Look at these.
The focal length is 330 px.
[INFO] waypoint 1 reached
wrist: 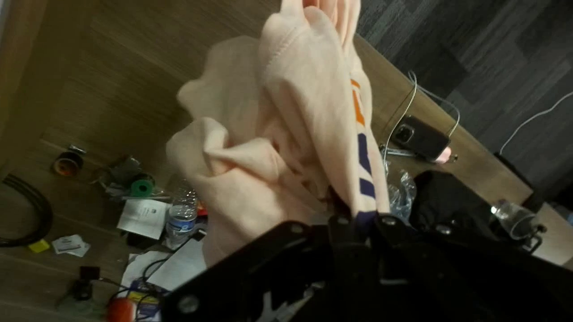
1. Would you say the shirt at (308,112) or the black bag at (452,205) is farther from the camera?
Farther: the black bag
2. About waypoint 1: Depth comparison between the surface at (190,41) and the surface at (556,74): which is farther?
the surface at (556,74)
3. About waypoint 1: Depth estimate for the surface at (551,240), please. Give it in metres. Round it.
That's 1.3 m.
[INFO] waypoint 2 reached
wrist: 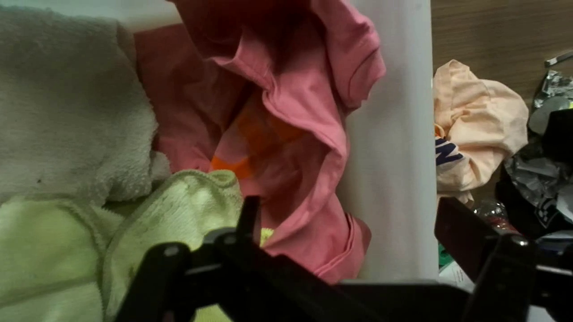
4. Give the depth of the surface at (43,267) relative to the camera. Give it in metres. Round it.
Roughly 0.2 m from the viewpoint.
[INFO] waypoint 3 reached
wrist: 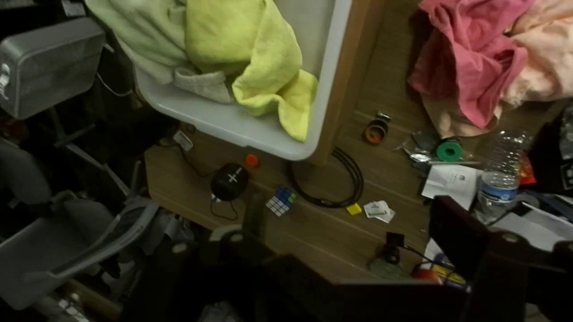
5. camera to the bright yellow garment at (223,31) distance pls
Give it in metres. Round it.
It's roughly 0.4 m from the lens.
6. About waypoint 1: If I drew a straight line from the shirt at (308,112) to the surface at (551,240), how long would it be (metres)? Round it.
My estimate is 1.5 m.
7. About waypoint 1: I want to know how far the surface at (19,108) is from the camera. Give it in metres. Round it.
The camera is 0.4 m from the surface at (19,108).
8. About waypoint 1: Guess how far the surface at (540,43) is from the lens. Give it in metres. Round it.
I'd estimate 1.7 m.
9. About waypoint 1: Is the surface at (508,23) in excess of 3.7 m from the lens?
no
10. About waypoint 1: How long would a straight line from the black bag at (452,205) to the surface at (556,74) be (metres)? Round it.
It comes to 1.4 m.
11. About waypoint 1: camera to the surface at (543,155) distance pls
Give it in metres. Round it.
2.1 m, roughly.
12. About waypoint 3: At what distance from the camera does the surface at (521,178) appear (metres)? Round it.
The depth is 0.6 m.
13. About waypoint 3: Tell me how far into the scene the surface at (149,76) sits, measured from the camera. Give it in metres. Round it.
0.5 m.
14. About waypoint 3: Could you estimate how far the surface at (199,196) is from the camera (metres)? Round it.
1.1 m from the camera.
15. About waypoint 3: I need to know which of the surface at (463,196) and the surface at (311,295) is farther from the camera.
I'd go with the surface at (463,196).
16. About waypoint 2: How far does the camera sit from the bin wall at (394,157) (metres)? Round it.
I'd estimate 0.2 m.
